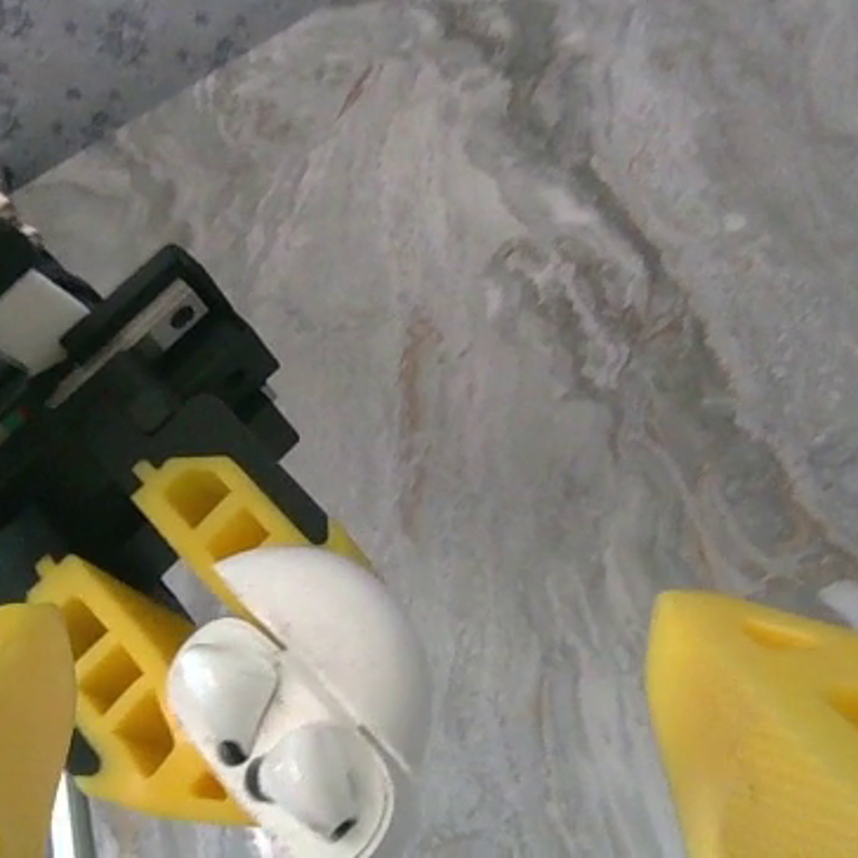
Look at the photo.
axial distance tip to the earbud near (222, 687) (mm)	40
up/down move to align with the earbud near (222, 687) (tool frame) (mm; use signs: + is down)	51
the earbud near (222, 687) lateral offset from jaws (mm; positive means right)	-22
